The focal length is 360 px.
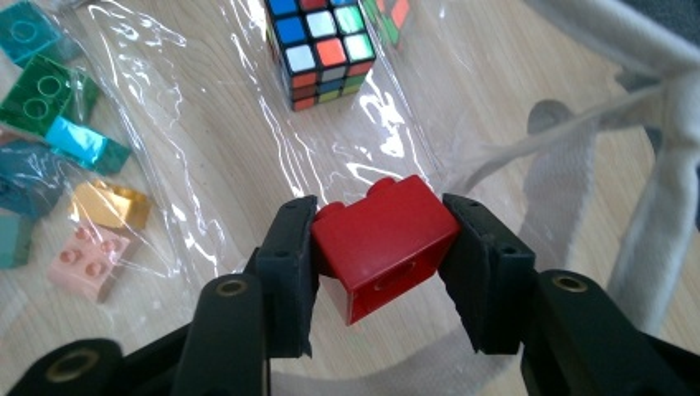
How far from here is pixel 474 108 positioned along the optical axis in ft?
0.966

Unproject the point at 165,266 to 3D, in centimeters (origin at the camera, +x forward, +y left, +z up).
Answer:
(24.0, 12.3, -4.6)

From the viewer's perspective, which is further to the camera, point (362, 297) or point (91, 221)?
point (91, 221)

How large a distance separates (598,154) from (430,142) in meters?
0.157

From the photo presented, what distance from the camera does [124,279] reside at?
0.770 ft

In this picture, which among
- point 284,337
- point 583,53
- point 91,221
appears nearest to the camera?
point 284,337

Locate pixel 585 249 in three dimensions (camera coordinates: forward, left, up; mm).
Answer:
(299, -198, -43)

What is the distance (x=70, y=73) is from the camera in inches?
8.68

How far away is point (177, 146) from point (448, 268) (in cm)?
21.9

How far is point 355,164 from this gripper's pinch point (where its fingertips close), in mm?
162

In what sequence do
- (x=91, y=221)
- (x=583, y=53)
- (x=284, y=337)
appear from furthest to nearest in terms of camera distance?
(x=583, y=53) → (x=91, y=221) → (x=284, y=337)

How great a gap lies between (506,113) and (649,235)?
24.5 cm

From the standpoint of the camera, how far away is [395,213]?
91 millimetres

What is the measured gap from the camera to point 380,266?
0.274 feet

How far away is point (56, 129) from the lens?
0.682ft

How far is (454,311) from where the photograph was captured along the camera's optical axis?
27.3 cm

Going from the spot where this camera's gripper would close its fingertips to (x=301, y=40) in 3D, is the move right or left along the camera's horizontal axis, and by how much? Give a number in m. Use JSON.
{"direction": "left", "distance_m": 0.037}

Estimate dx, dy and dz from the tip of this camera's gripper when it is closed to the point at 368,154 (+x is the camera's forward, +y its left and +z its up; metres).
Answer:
(0.161, -0.006, 0.040)

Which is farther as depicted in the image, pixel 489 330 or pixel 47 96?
pixel 47 96

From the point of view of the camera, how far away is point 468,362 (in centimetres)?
27.0

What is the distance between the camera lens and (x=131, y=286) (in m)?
0.235

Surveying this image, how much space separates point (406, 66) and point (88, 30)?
230 mm

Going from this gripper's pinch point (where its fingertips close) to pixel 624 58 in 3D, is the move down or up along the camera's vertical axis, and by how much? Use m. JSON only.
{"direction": "up", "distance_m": 0.036}

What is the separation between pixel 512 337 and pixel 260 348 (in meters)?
0.053

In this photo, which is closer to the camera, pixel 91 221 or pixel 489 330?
pixel 489 330

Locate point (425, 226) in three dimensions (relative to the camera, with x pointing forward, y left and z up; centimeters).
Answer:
(8.9, -1.9, -0.7)

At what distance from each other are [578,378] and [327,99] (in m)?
0.240
